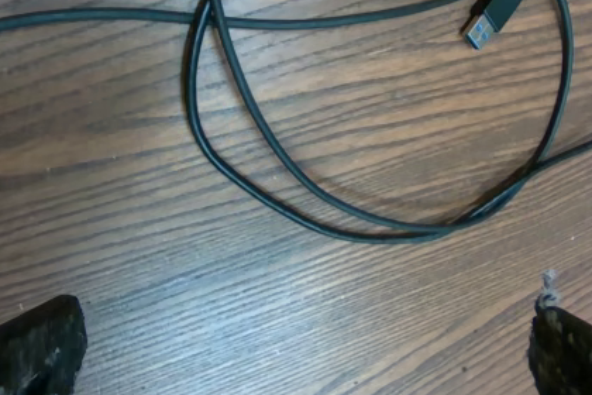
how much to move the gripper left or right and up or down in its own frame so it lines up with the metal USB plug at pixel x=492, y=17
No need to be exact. Right by 9 centimeters and up by 4 centimeters.
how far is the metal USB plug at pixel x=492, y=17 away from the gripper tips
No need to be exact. Roughly 18 centimeters.
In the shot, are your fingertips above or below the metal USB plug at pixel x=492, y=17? Below.
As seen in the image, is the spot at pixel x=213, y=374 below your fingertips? Yes.
